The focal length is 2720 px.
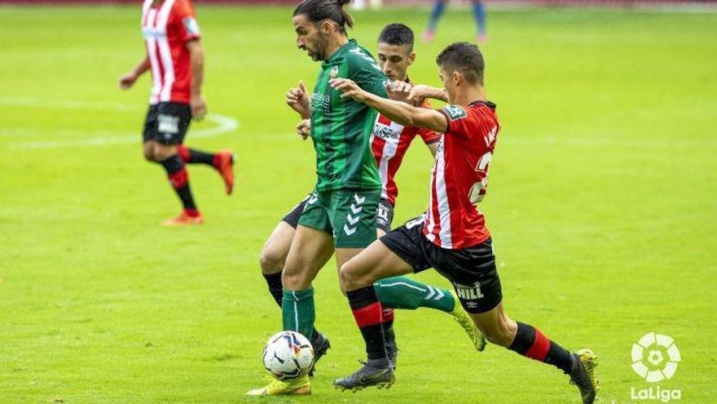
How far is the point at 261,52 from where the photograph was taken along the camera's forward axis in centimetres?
7225

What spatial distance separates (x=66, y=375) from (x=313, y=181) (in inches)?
718

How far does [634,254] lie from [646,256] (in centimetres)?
27

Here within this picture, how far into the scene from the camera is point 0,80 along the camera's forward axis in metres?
59.2

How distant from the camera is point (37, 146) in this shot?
42000mm

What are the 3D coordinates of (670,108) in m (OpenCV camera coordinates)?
(5.82, -1.75, 50.84)

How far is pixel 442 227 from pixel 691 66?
49342 mm

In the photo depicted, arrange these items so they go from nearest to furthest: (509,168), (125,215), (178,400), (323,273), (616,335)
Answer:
(178,400) < (616,335) < (323,273) < (125,215) < (509,168)

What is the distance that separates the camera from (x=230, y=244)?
28.0 m

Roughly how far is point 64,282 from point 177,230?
543cm

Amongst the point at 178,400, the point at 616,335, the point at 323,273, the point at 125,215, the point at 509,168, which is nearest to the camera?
the point at 178,400

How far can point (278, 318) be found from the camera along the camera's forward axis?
21.6 metres

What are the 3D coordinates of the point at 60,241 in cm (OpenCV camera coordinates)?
(-307, 40, 2805)

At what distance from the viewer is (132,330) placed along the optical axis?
2056 cm

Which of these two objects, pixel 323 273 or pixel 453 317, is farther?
pixel 323 273

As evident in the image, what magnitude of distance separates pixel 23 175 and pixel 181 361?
18.3m

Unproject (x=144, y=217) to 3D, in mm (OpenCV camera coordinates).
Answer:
(-2442, 177, 31109)

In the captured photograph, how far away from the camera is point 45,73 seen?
2457 inches

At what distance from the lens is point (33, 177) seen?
36.4 metres

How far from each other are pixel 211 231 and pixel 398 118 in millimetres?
14178

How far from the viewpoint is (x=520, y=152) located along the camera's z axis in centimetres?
4122

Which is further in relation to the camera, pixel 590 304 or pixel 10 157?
pixel 10 157

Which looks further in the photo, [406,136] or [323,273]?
[323,273]
